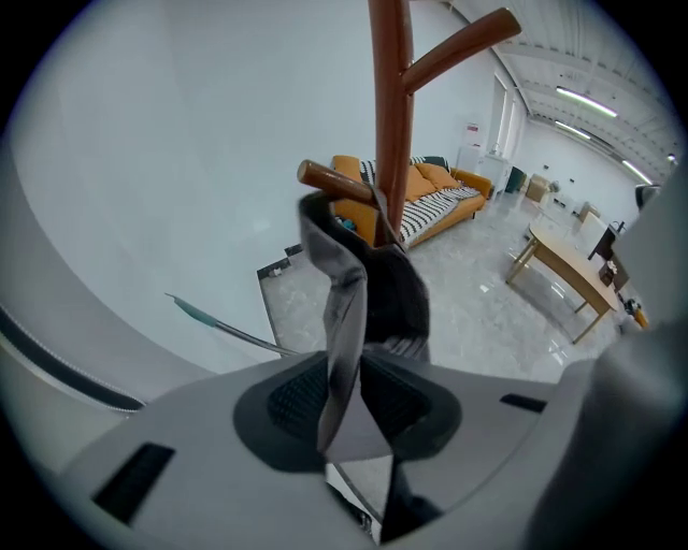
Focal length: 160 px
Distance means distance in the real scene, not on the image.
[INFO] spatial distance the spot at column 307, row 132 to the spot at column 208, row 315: 117.2 centimeters
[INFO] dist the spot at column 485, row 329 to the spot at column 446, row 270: 53.6 centimeters
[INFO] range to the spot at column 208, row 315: 27.7 centimeters
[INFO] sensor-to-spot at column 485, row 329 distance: 83.4 centimeters
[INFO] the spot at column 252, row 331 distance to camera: 54.1 centimeters
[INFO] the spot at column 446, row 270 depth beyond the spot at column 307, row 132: 33.8 centimeters
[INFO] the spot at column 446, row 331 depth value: 86.7 centimeters
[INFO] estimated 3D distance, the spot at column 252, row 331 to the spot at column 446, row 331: 102.9 centimeters
